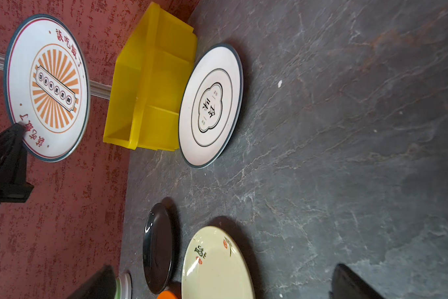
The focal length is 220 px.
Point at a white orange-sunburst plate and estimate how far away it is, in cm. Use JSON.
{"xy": [45, 78], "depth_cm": 30.8}
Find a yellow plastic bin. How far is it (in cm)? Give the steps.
Pixel: (156, 56)
Endpoints: (139, 146), (164, 10)
Span in pixels = √((164 − 139)² + (146 − 10)²) = 138 px
True span ≈ 23.3 cm
Distance from the camera = focal length × true span ÷ span in pixels = 220 × 23.3 ÷ 138 = 37.1 cm
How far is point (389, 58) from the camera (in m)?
0.163
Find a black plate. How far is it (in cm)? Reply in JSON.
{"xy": [159, 245], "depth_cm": 43.6}
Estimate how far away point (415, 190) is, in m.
0.140
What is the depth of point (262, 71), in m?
0.275
